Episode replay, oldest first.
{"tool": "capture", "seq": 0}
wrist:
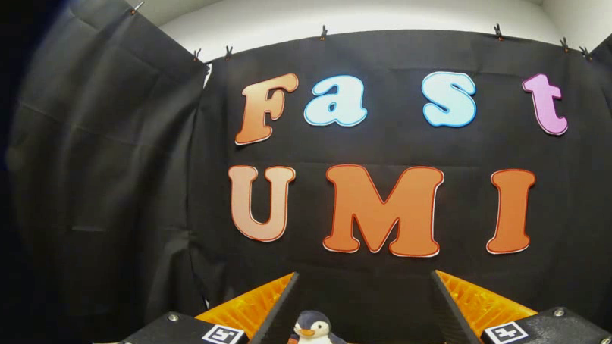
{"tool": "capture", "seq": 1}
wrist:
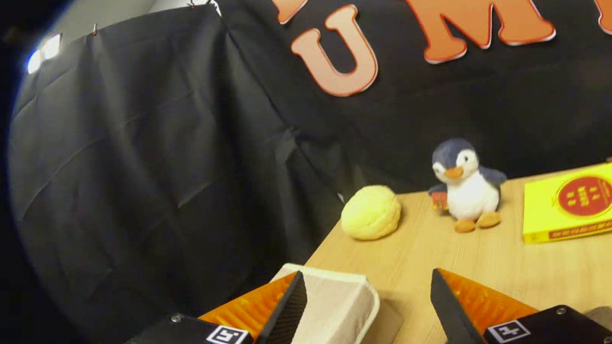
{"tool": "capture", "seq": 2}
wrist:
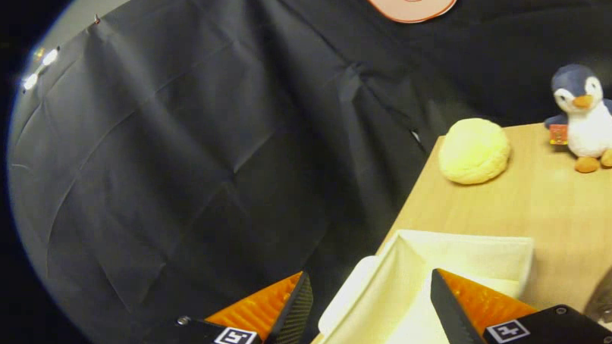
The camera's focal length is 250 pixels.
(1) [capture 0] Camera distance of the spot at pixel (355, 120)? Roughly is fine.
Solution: ~884 millimetres
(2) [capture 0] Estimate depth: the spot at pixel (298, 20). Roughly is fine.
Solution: ~1186 millimetres
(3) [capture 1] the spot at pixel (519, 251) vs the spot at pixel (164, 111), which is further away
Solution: the spot at pixel (164, 111)
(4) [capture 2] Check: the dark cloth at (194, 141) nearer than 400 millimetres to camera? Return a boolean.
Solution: false
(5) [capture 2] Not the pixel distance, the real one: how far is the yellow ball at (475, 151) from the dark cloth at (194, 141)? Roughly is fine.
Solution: ~704 millimetres
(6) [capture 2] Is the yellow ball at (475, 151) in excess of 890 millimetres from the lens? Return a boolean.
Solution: false
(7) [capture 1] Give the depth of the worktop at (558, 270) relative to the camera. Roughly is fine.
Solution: ~195 millimetres
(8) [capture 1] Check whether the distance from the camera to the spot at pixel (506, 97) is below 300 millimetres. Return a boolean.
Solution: false
